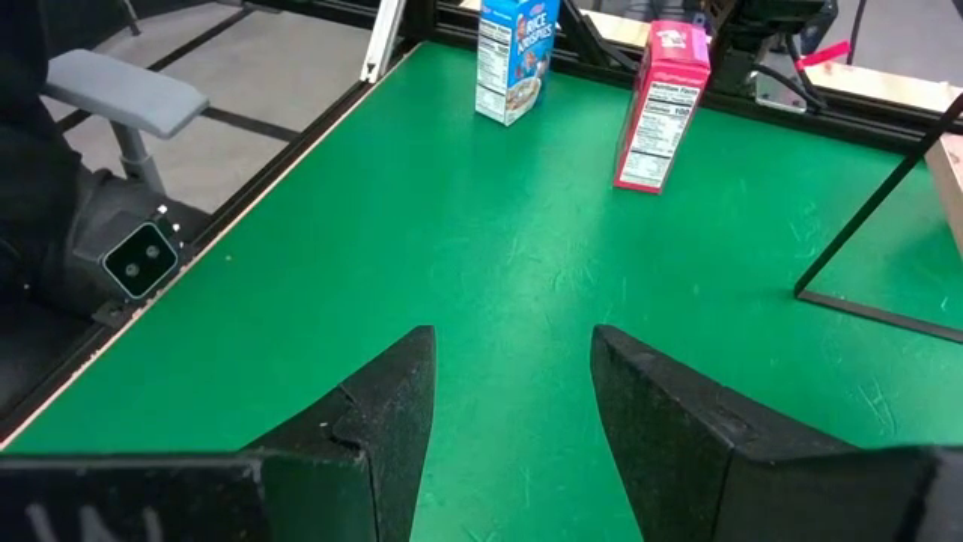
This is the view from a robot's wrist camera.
**Question:** To withdraw sideways from the red box at column 673, row 70, should the gripper move to the left or to the right?
**Answer:** left

**Question:** Toward the red box at column 673, row 70: must the blue cereal box at column 516, row 23 shift left or right in the frame?
**Answer:** right

**Question:** Based on this camera view, which vertical direction (up or down) moves the gripper away from the blue cereal box at column 516, row 23?
**Answer:** down

